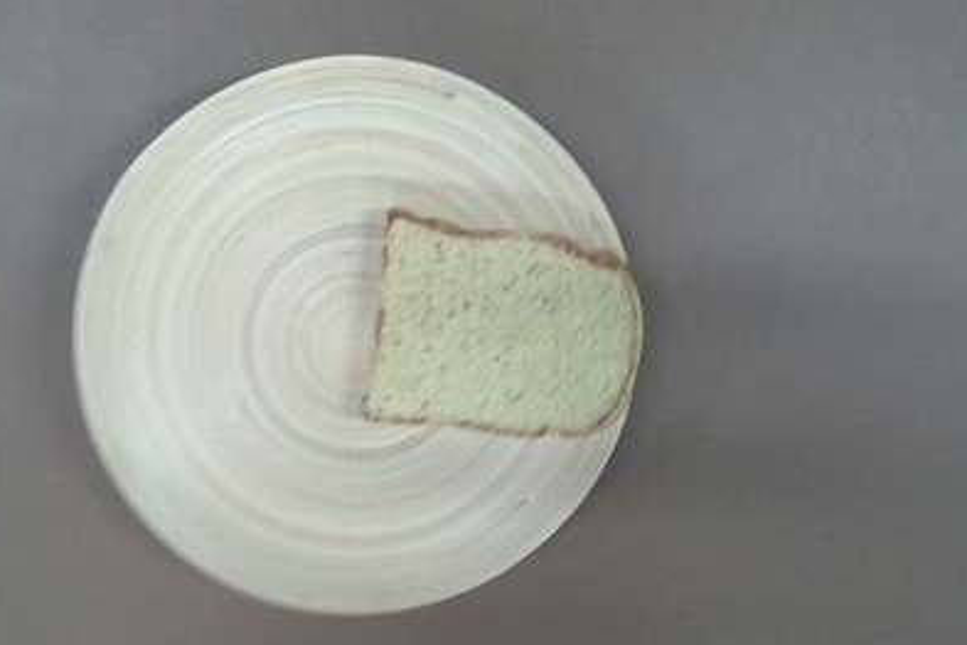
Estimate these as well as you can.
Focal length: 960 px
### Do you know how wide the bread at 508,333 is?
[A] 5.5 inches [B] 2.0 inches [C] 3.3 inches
[A] 5.5 inches

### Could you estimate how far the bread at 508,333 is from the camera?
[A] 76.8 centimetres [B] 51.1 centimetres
[B] 51.1 centimetres

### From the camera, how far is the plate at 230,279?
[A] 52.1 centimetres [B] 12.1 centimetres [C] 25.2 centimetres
[A] 52.1 centimetres

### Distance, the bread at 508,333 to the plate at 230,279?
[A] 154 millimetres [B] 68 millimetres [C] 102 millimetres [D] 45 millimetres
[A] 154 millimetres

